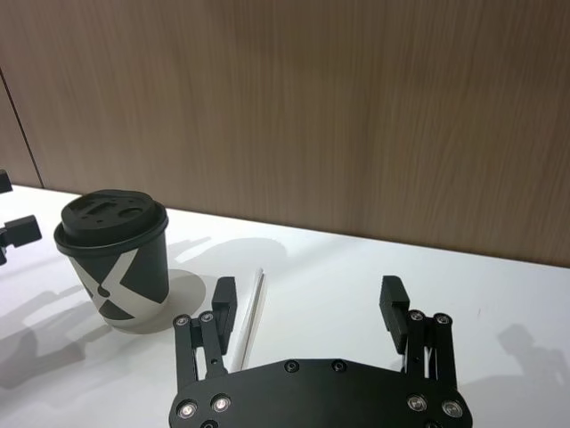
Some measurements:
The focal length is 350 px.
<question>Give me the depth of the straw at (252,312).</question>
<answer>33.1 cm</answer>
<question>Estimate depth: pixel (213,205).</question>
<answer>50.1 cm</answer>
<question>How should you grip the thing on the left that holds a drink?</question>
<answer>I should hold it gently around its sides and keep it upright, so it doesn't get crushed or spill.</answer>
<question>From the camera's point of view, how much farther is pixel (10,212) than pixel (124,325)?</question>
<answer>21.2 cm</answer>
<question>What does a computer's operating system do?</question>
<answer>It manages the computer's hardware and lets other programs run on it.</answer>
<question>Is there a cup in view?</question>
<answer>Yes, a disposable cup is standing on the left side of the table.</answer>
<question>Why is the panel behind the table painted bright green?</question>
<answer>It isn't green; the panel is brown with a wood-grain look.</answer>
